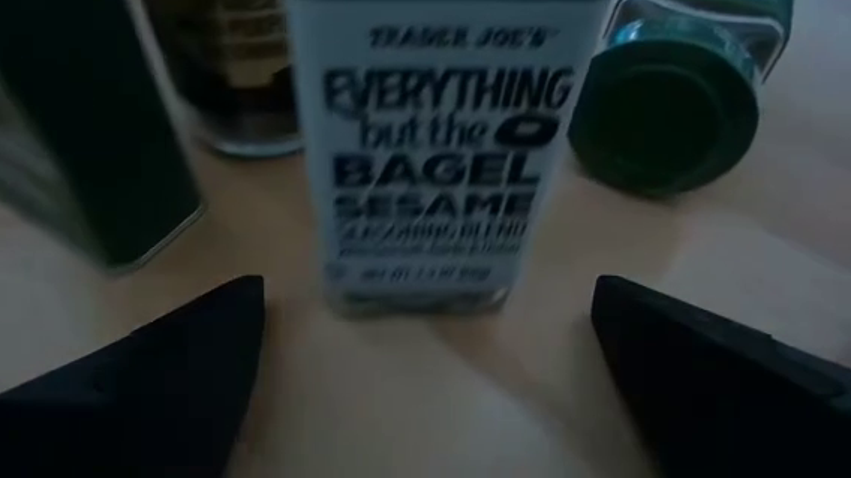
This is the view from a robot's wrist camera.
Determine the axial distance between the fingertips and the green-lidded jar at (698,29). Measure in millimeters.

26

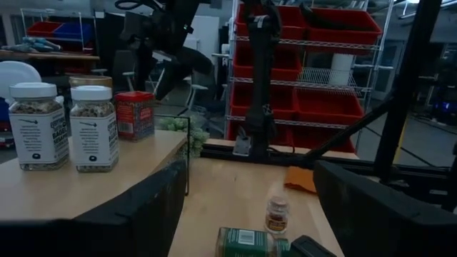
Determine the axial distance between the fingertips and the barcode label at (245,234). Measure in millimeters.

180

